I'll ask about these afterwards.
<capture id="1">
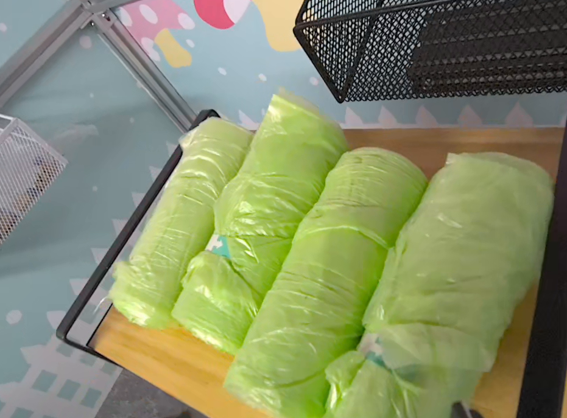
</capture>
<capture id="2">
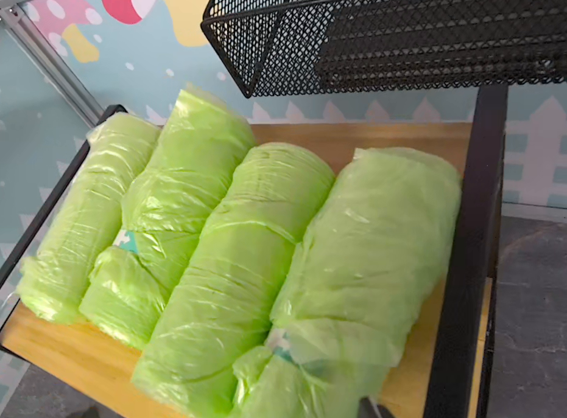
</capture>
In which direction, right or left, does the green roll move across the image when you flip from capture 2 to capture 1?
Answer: Right
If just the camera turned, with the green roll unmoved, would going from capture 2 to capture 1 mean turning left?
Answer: Yes
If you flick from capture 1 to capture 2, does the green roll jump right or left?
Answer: Left
